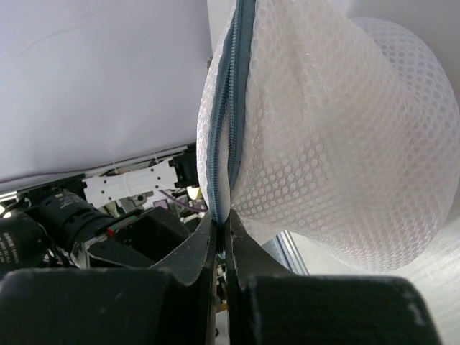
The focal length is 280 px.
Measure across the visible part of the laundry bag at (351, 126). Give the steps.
Real size ≈ 12.8 cm
Endpoints: (333, 252), (368, 19)
Apparent size = √((368 - 333)² + (252 - 19)²) = 236 px
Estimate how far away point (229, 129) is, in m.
0.11
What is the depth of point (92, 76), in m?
0.70
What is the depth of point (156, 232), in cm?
26.1
